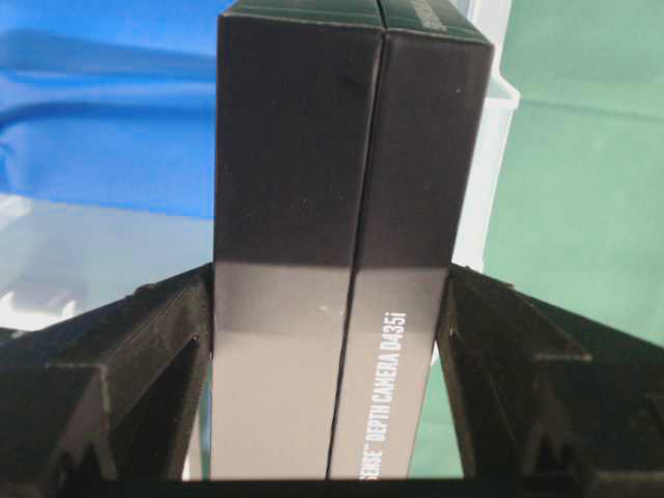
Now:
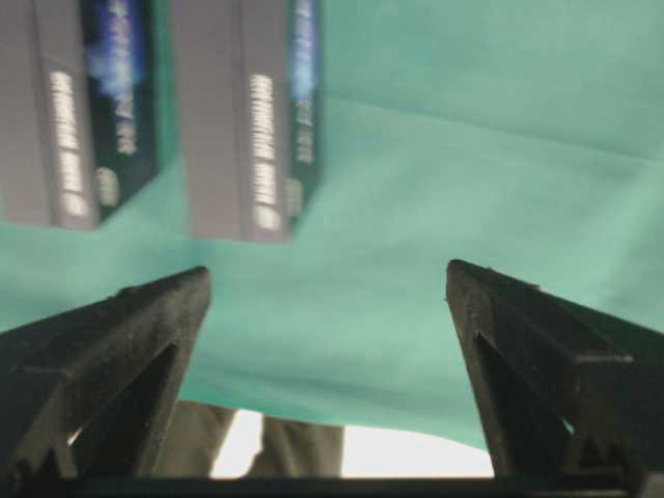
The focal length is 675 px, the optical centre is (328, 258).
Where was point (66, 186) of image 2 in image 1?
out of view
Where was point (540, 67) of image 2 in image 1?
hidden
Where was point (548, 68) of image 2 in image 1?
hidden
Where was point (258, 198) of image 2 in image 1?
out of view
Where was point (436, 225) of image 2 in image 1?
out of view
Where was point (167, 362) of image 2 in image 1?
on the gripper
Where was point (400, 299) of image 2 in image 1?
out of view
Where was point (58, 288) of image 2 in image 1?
out of view
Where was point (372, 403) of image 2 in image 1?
out of view
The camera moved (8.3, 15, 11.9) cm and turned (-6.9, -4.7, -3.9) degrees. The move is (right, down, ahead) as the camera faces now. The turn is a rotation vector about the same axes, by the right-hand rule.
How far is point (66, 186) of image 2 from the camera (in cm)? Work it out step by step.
Match in image 1: out of view, so can't triangulate
Depth by eye ≈ 33.8 cm
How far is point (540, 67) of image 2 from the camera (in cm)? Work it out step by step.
Match in image 1: hidden, so can't triangulate
Depth by eye ≈ 35.5 cm
